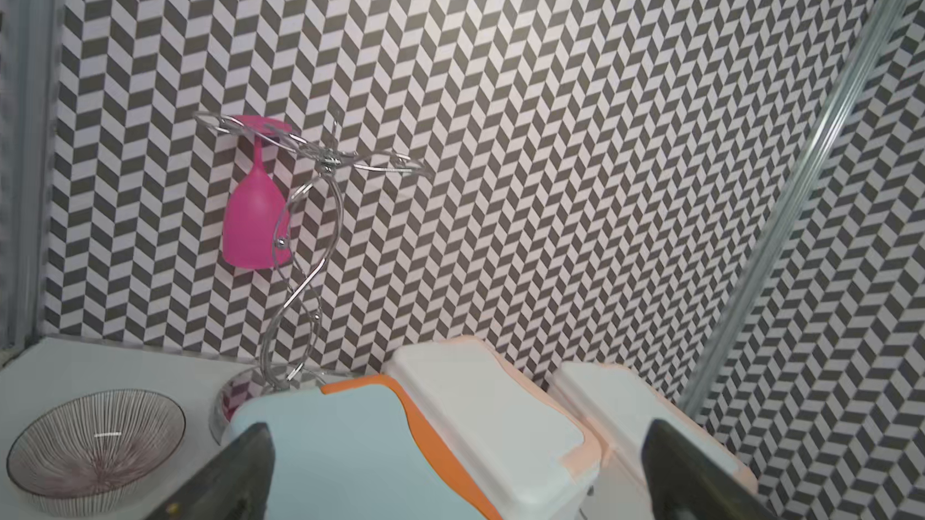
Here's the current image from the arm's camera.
From the wrist camera's point of view, how high or low is the lid @ <525, 450> relative to the gripper's aim in inches?
10.2 inches down
The lid @ <525, 450> sideways from the fingers: how far in inches?
3.4 inches to the right
After a 12 inches push forward along its pointing axis, is the end effector still shy of the lid @ <525, 450>?
nope
